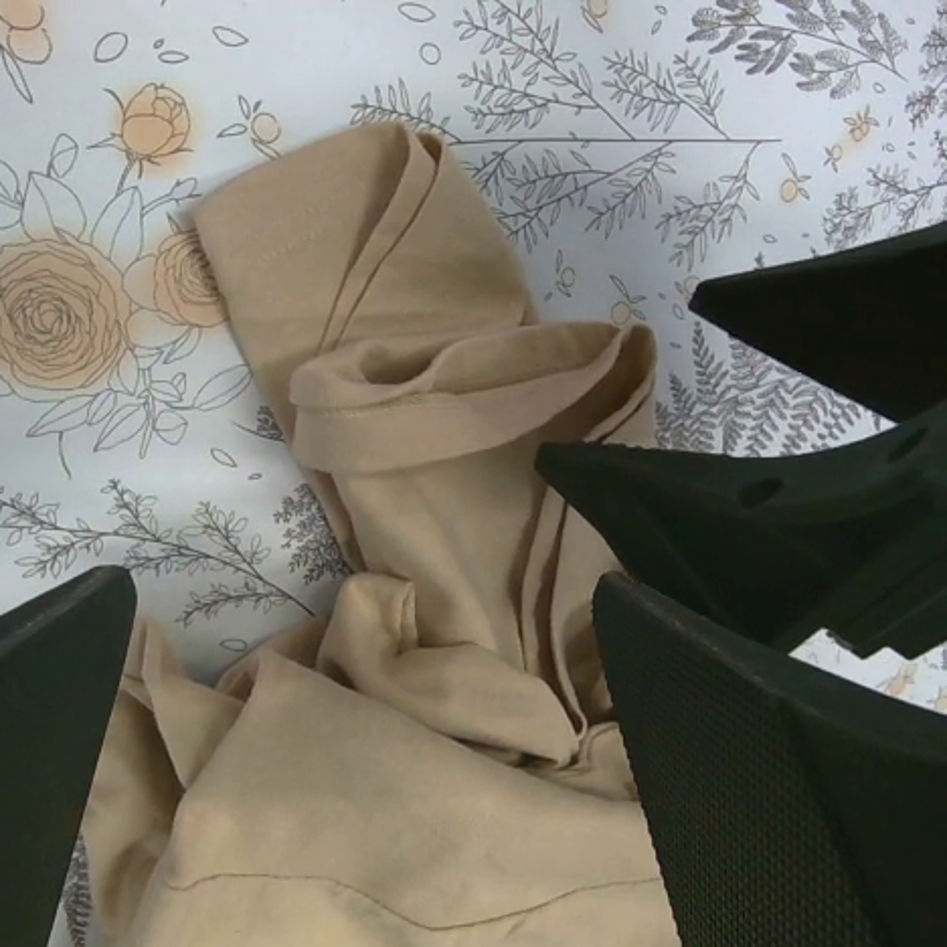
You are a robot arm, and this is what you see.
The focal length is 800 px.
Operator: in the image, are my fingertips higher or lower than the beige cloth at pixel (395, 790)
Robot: higher
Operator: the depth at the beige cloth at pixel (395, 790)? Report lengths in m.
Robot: roughly 0.199 m
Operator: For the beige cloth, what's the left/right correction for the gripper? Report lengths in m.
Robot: right 0.009 m
